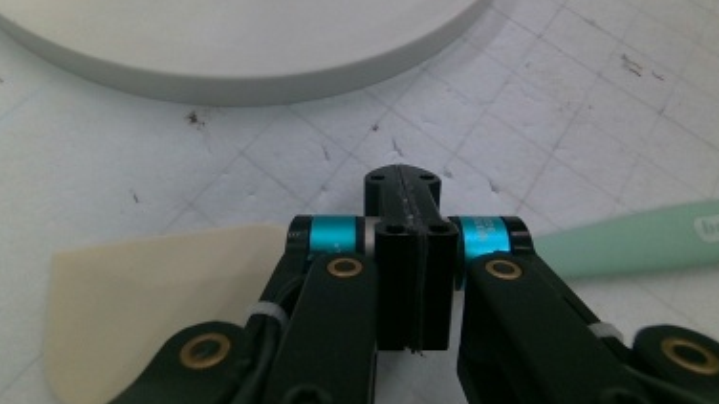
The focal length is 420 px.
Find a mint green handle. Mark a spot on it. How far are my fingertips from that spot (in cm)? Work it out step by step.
Where the fingertips would meet: at (393, 208), depth ≈ 11.4 cm
Mint green handle: at (708, 232), depth ≈ 11.4 cm
Ahead = object depth - fingertip depth = 11.4 - 11.4 = 0.0 cm
Right of the fingertips ≈ 8.7 cm
Down from the fingertips ≈ 0.7 cm
Total distance = √(ahead² + right² + down²) = √(0.0² + 8.7² + 0.7²) = 8.7 cm
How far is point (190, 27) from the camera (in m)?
0.118
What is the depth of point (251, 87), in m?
0.115
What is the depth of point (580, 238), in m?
0.114
